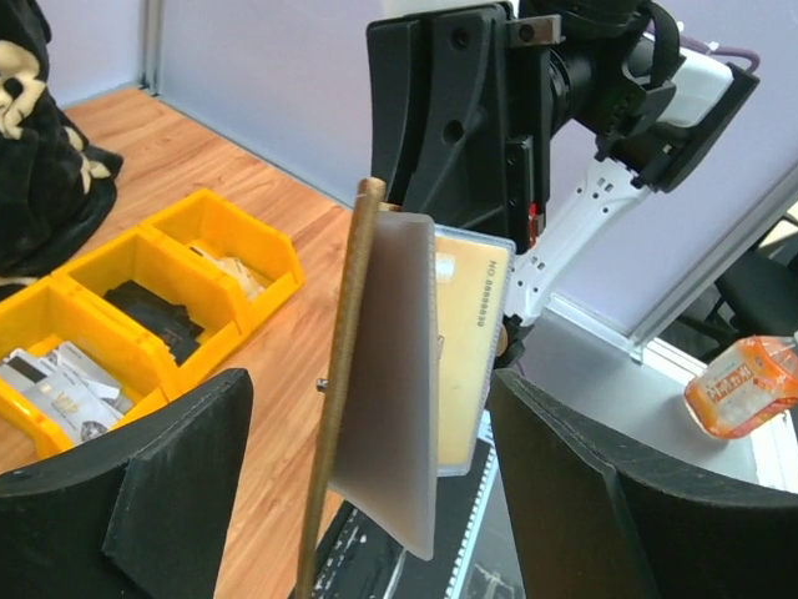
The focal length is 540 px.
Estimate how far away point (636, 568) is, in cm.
6.6
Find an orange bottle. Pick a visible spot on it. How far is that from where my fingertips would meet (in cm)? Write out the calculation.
Where the fingertips would meet: at (363, 372), depth ≈ 14.9 cm
Orange bottle: at (754, 381), depth ≈ 73.5 cm
Ahead = object depth − fingertip depth = 73.5 − 14.9 = 58.6 cm
Right of the fingertips ≈ 53.8 cm
Down from the fingertips ≈ 8.7 cm
Total distance = √(ahead² + right² + down²) = √(58.6² + 53.8² + 8.7²) = 80.0 cm
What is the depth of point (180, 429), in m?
0.099
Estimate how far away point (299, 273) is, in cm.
71.5
